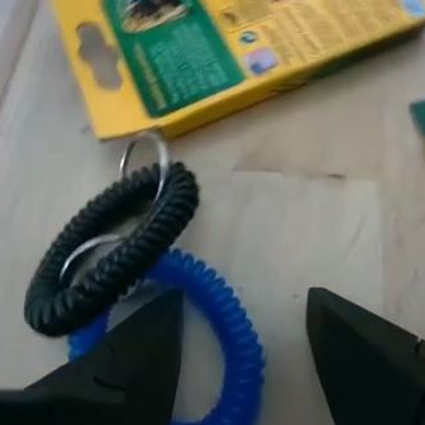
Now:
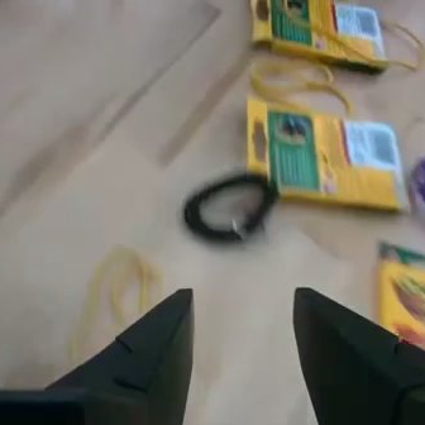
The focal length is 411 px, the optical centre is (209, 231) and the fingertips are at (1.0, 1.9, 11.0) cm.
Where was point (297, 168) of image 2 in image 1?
[188, 62]
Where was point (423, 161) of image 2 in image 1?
out of view
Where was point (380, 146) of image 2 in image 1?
out of view
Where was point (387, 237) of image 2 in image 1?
[418, 89]
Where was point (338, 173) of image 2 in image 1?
[265, 28]
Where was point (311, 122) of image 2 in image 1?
out of view
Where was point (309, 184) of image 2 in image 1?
[220, 78]
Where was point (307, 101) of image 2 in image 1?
out of view
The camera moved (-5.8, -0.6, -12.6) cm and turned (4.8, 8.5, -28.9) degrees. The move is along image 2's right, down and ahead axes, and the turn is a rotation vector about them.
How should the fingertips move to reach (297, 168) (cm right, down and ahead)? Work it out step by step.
In image 1: (188, 62)
Lens distortion: small
Corrected for the turn = (188, 62) rotated by (-4.8, -8.5, 28.9) degrees = (205, 95)
Shift in x = 205 − 297 = -92 px
Pixels from centre = 205 − 209 = -4 px
Depth = (focal length × move right − pixels from centre × move ahead) / shift = (411 × (-5.8) − (-4) × (-12.6)) / (-92) = (-2383.8 − 50.4) / (-92) = -2434.2 / (-92) = 26.5 cm
Right of the camera = (x − centre x) × depth / focal length = (297 − 209) × 26.5 / 411 = 5.7 cm
Down from the camera = (y − centre y) × depth / focal length = (168 − 231) × 26.5 / 411 = -4.1 cm
Offset = (right, down, depth) − fingertips = (5.7, -4.1, 26.5) − (1.0, 1.9, 11.0) = (4.7, -6.0, 15.5) cm
Between the fingers? no
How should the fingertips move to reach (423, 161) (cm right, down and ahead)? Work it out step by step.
In image 1: out of view, so can't triangulate
Depth ≈ 29.3 cm
Right of the camera = (x − centre x) × depth / focal length = (423 − 209) × 29.3 / 411 = 15.3 cm
Down from the camera = (y − centre y) × depth / focal length = (161 − 231) × 29.3 / 411 = -5.0 cm
Offset = (right, down, depth) − fingertips = (15.3, -5.0, 29.3) − (1.0, 1.9, 11.0) = (14.3, -6.9, 18.3) cm
Between the fingers? no
